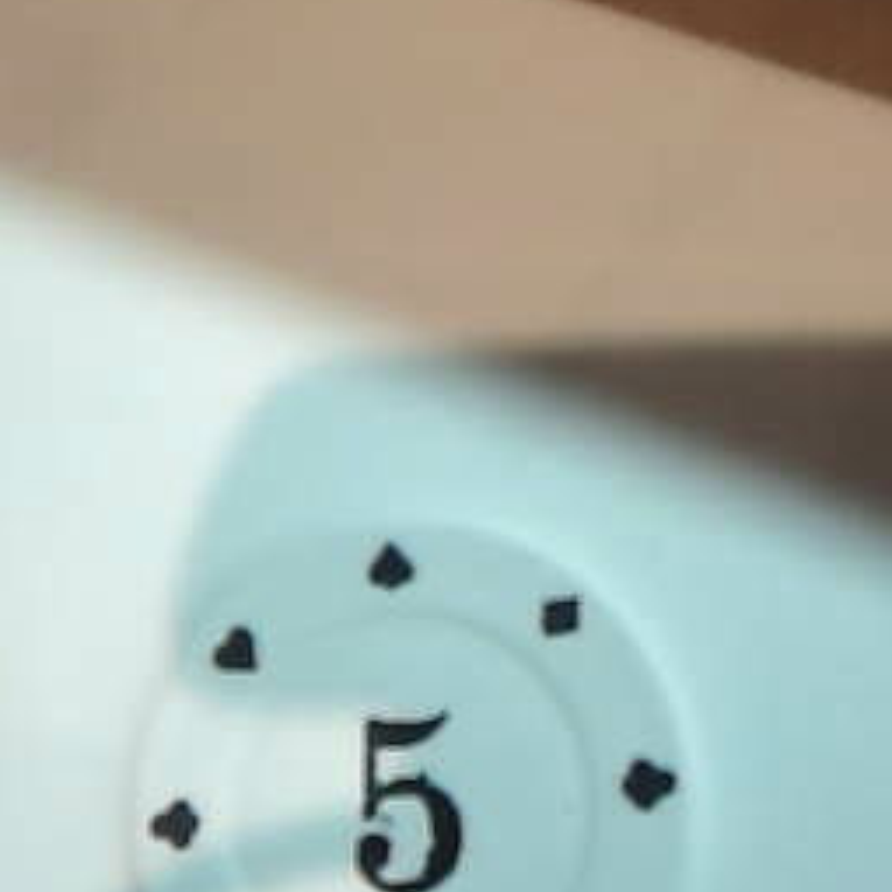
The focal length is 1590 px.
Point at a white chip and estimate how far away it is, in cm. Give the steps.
Position in the image: (411, 813)
Edge pixels: (138, 833), (683, 804)
Size in pixels = sqrt((683 - 138)^2 + (833 - 804)^2) = 546 px
Real size: about 3.8 cm
Distance = focal length * real size / size in pixels = 1590 * 3.8 / 546 = 11.1 cm
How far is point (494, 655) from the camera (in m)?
0.109
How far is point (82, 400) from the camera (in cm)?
11.9
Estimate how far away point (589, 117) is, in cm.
11.5
